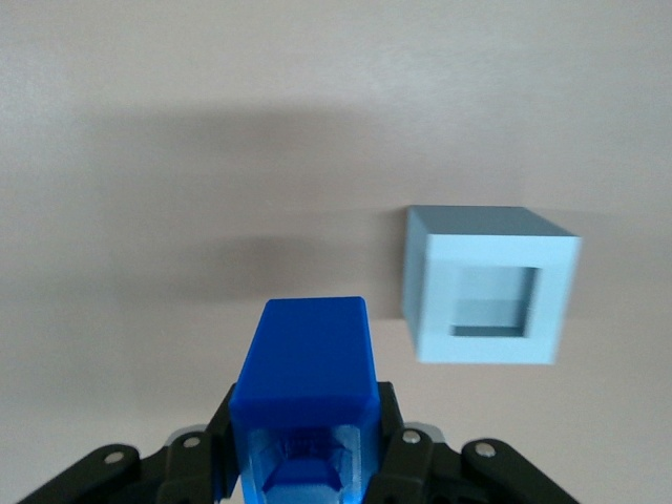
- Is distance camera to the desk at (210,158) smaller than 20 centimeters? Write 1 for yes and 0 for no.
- 0
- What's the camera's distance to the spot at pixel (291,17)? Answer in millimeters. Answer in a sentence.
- Relative to the camera, the spot at pixel (291,17) sits at a depth of 275 millimeters.
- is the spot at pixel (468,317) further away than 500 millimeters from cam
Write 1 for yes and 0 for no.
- 0
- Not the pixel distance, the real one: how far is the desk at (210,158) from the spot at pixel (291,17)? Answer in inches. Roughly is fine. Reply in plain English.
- Straight-line distance, the desk at (210,158) to the spot at pixel (291,17): 5 inches.
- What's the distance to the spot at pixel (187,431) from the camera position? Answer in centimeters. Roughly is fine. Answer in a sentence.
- The camera sees the spot at pixel (187,431) at a depth of 11 centimeters.
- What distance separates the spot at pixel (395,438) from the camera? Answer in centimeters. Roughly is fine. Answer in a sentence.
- The z-distance from the camera to the spot at pixel (395,438) is 10 centimeters.
